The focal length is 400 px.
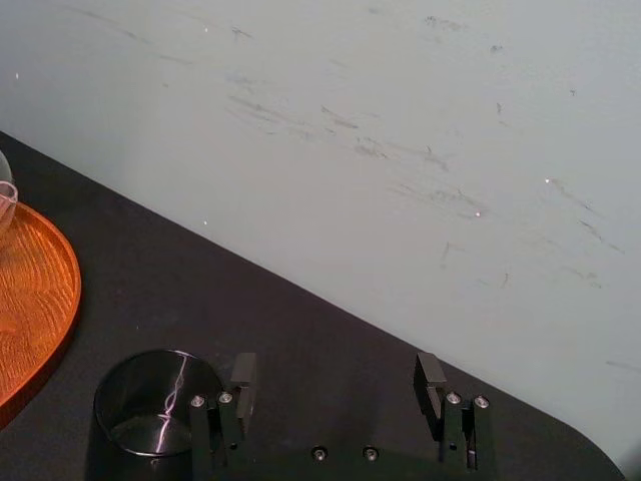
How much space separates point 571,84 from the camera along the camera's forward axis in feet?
1.011

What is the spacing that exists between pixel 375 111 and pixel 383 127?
16mm

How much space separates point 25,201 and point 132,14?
220mm

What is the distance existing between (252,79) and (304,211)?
140 millimetres

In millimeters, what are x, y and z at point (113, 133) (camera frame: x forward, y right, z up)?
(457, -244, 132)

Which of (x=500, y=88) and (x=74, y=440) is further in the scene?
(x=500, y=88)

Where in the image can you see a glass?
(155, 402)

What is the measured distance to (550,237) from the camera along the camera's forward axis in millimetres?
353

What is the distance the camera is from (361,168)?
38.3 cm

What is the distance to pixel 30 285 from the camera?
11.79 inches

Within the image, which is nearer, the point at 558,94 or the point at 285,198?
the point at 558,94

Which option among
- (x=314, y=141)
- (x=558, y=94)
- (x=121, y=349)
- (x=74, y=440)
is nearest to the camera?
(x=74, y=440)

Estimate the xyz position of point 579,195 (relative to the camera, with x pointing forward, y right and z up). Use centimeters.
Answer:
(33.4, 21.9, 4.3)

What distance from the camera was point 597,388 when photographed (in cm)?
38.8

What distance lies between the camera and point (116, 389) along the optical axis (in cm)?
21.2

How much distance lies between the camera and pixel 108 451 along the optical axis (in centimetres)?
17.8

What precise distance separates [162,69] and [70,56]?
12.3 centimetres

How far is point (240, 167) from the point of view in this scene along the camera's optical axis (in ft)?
1.382
